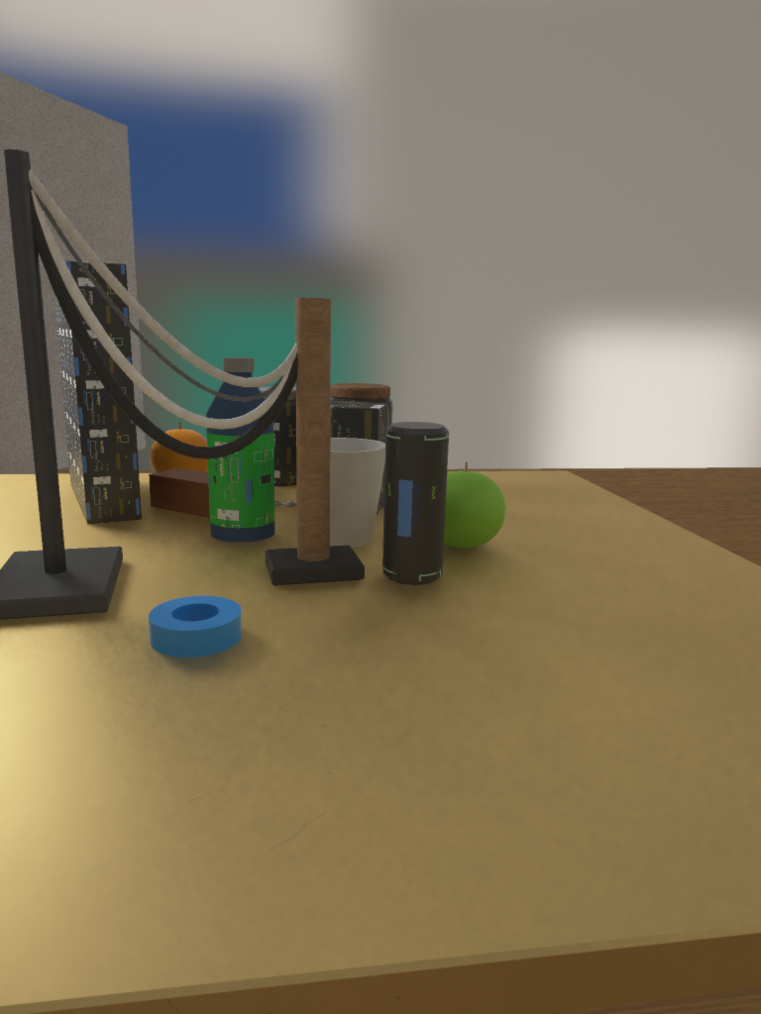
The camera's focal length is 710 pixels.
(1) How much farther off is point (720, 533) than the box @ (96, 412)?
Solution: 3.131 metres
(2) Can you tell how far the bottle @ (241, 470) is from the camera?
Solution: 0.699 metres
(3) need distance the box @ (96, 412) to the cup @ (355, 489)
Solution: 0.290 metres
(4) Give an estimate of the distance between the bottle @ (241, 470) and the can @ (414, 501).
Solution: 0.202 metres
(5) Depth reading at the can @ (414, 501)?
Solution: 0.587 metres
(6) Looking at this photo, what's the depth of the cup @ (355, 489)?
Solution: 0.686 metres
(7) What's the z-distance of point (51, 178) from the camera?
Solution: 4.799 metres
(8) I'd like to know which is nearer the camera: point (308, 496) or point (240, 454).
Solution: point (308, 496)
